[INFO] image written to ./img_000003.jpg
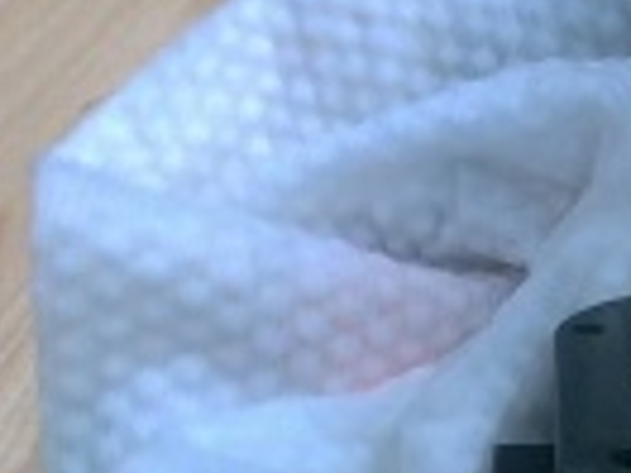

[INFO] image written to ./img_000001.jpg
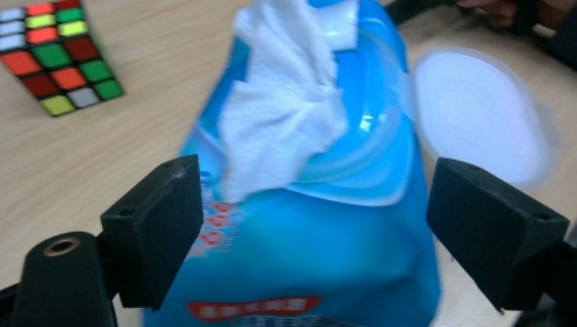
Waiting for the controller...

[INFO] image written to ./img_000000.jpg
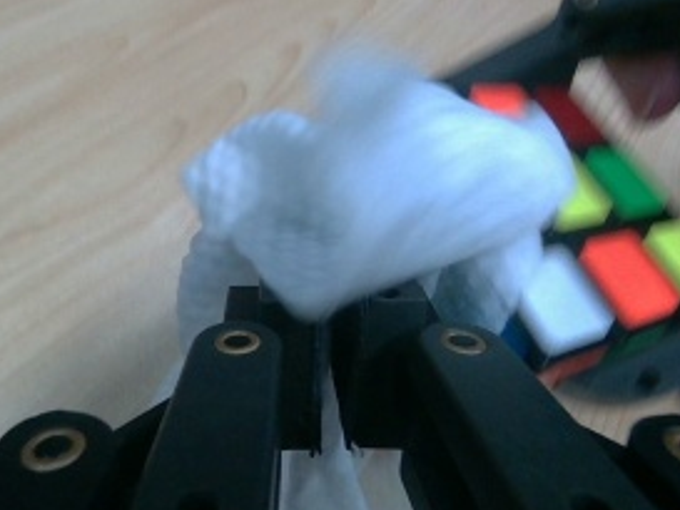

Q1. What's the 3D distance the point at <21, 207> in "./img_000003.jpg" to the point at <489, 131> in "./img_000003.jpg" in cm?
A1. about 16.6 centimetres

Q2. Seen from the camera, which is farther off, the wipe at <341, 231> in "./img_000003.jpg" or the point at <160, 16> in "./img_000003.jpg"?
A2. the point at <160, 16> in "./img_000003.jpg"

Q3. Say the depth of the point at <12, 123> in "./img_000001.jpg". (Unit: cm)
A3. about 22.5 centimetres

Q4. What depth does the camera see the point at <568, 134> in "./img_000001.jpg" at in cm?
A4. about 22.7 centimetres

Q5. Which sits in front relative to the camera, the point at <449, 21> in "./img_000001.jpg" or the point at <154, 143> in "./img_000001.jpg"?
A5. the point at <154, 143> in "./img_000001.jpg"

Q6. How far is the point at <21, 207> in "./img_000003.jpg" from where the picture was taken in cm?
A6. about 25.7 centimetres

